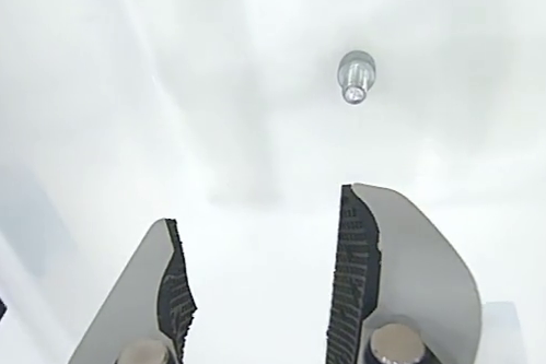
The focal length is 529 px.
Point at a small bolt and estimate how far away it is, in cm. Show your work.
Location: (354, 76)
Opposite edges: (355, 51), (355, 104)
Size in the image = 104 - 51 = 53 px
True size ~ 1.7 cm
Distance from the camera = focal length * true size / size in the image = 529 * 1.7 / 53 = 17.0 cm
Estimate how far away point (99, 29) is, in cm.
18.0
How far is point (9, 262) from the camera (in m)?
0.122
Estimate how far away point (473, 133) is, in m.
0.187
